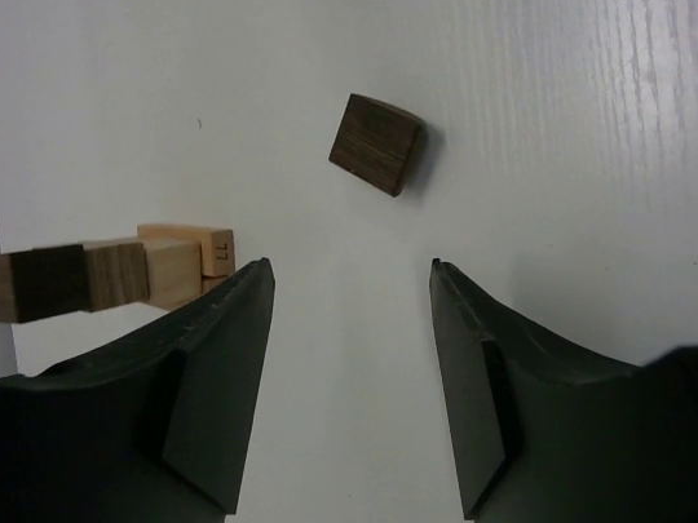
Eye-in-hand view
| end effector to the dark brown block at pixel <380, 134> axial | 6.5 cm |
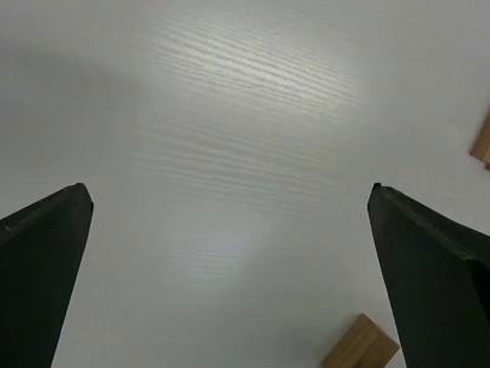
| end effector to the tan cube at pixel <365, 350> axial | 3.3 cm |
